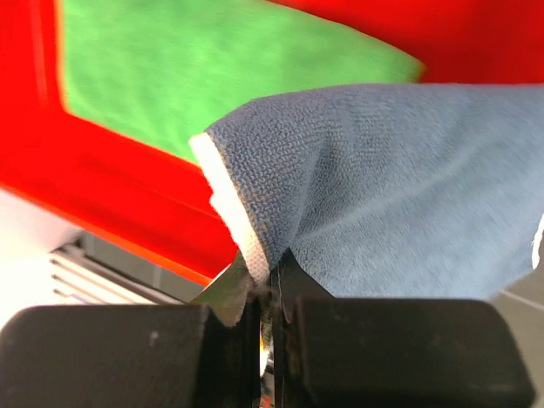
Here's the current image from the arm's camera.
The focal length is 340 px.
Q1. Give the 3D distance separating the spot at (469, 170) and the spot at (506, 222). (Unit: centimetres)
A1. Looks like 5.4 cm.

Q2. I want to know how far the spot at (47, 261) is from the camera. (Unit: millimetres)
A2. Its depth is about 496 mm.

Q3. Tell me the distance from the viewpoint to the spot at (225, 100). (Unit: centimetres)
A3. 28.0 cm, roughly.

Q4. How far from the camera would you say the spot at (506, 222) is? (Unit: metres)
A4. Looks like 0.194 m.

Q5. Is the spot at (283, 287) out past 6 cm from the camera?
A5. Yep

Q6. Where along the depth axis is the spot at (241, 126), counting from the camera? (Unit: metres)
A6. The depth is 0.112 m.

